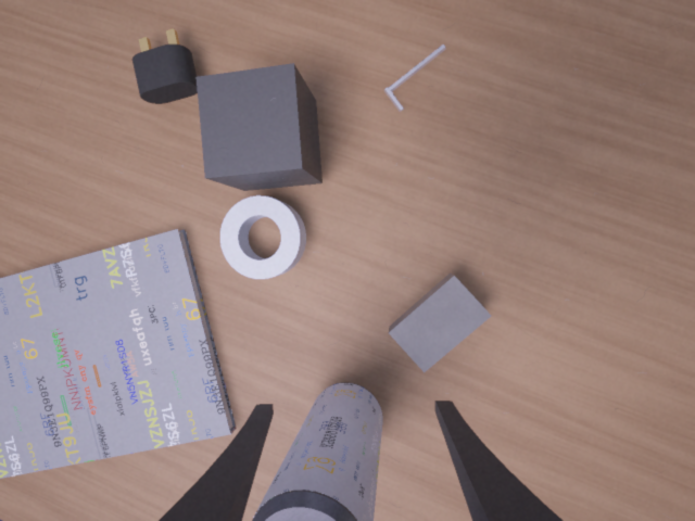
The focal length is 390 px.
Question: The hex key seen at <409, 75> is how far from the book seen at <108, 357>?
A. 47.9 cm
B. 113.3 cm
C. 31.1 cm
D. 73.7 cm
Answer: C.

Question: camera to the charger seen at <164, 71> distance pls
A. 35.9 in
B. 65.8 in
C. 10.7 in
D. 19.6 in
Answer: C.

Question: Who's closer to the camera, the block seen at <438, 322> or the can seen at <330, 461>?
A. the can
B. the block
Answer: A.

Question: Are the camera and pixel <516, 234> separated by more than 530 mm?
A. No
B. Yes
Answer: A.

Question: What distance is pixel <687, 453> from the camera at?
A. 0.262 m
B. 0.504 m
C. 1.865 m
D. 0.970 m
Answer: A.

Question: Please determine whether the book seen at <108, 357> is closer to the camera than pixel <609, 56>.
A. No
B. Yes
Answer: A.

